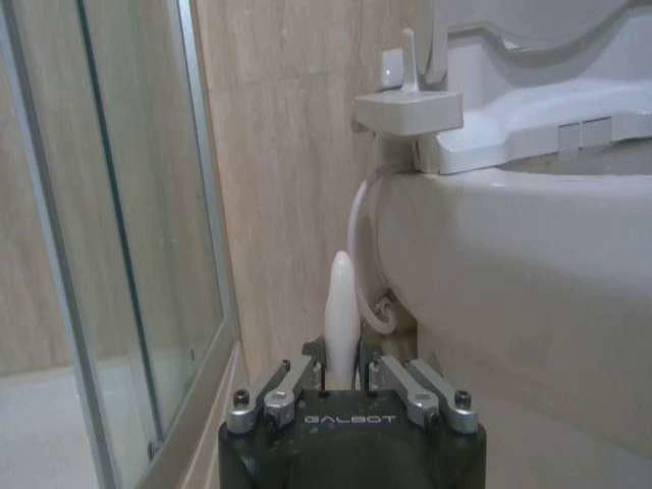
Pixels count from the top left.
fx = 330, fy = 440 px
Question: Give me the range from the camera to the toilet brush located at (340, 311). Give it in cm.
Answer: 20.4

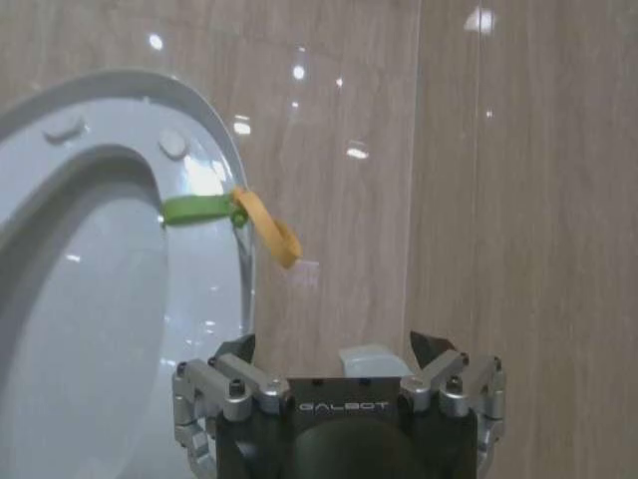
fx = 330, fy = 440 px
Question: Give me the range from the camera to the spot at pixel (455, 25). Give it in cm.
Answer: 59.5

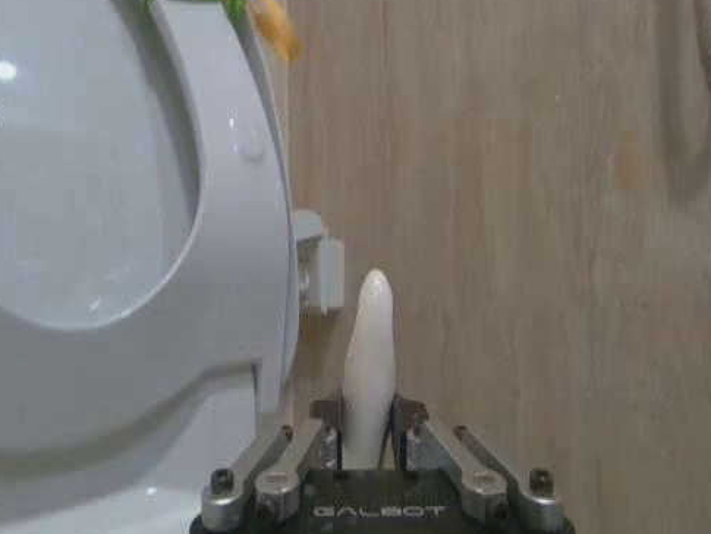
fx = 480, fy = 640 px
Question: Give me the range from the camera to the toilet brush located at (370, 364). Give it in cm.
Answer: 19.8

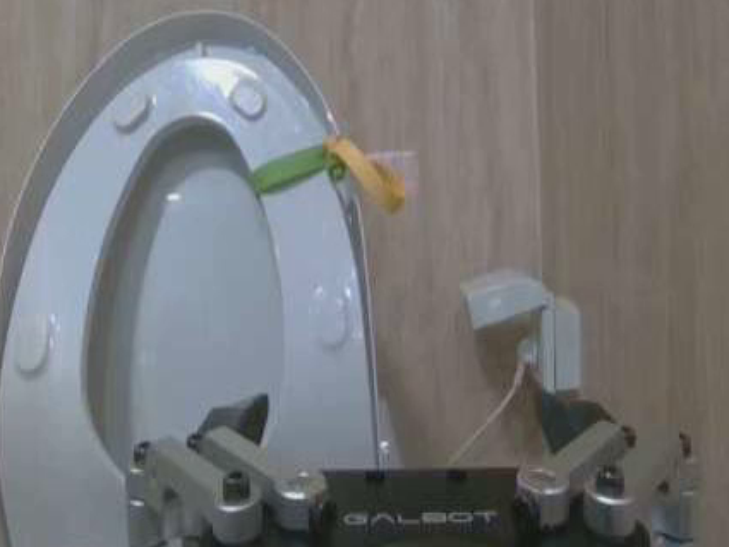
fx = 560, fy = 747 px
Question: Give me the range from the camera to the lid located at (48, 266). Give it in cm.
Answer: 58.8

